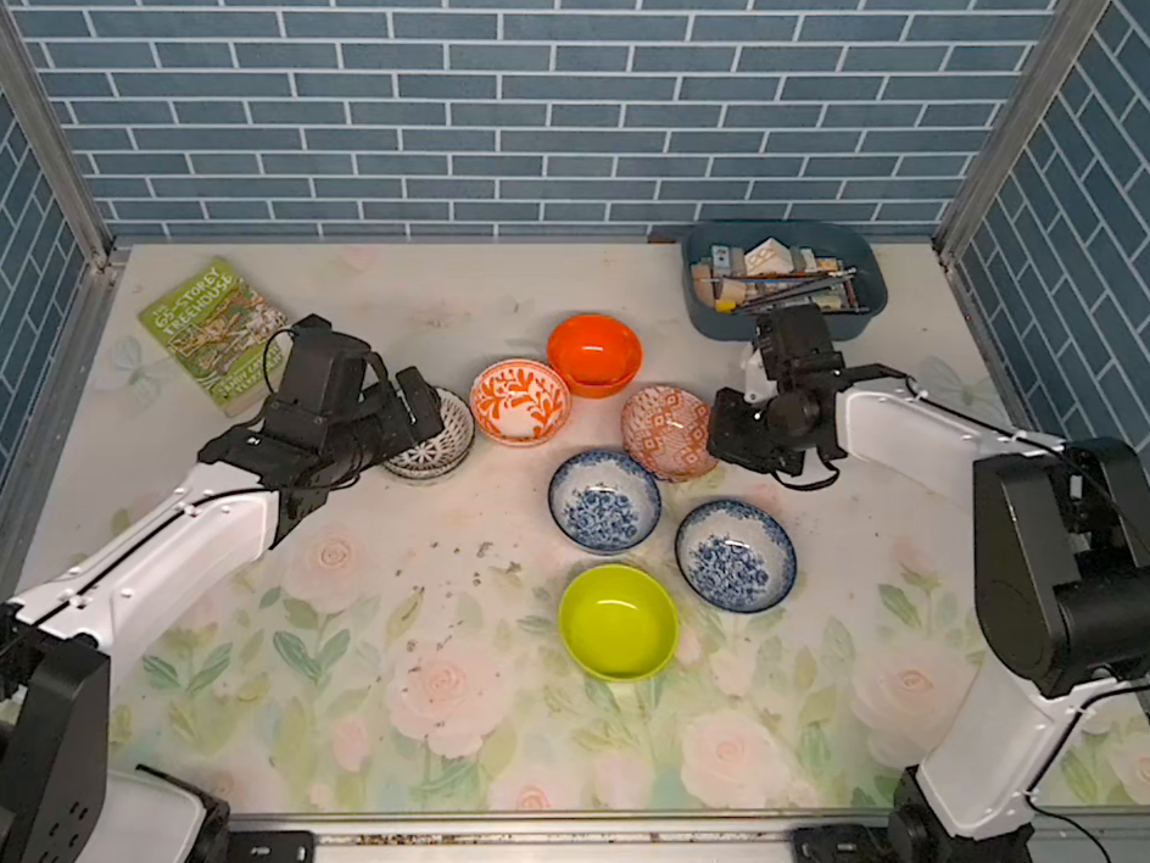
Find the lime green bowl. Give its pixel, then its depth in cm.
(621, 623), 89.3 cm
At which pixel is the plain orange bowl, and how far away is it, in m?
(592, 355), 1.086 m
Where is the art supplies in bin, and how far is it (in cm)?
(770, 276), 116.7 cm
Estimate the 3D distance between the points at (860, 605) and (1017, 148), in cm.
61.5
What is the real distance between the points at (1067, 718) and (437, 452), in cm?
61.3
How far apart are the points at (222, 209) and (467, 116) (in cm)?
37.5
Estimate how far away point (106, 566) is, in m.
0.499
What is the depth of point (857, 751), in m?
0.826
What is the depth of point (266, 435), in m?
0.686
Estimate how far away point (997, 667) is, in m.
0.557
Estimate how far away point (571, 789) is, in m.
0.801
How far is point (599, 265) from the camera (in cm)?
121.6
